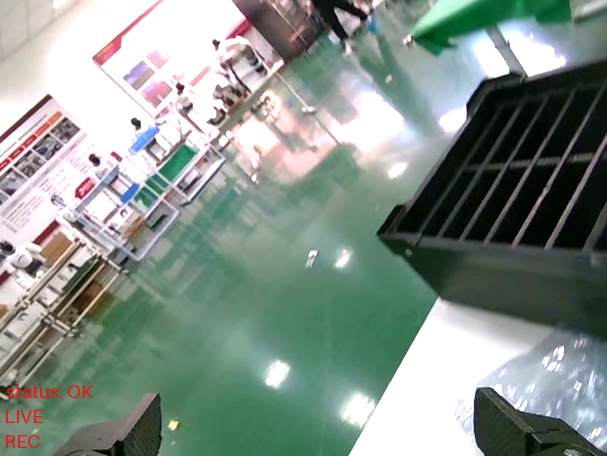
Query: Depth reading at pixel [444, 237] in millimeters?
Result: I'd estimate 586 mm.
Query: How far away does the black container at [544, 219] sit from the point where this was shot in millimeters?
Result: The camera is 500 mm from the black container at [544, 219].
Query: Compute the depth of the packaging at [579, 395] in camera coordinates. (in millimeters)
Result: The packaging at [579, 395] sits about 458 mm away.
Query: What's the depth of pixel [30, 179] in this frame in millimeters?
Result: The camera is 5963 mm from pixel [30, 179].
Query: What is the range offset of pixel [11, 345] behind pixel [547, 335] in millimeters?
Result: Just about 4955 mm.
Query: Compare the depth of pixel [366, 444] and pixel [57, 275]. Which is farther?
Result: It's pixel [57, 275].
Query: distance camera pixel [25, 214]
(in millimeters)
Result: Estimated at 5978 mm.
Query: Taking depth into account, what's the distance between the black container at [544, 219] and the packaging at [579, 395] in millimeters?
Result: About 185 mm, straight-line.
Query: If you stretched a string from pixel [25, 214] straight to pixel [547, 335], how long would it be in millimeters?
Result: It comes to 6795 mm.
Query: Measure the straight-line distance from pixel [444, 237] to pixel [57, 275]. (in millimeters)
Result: It comes to 6261 mm.
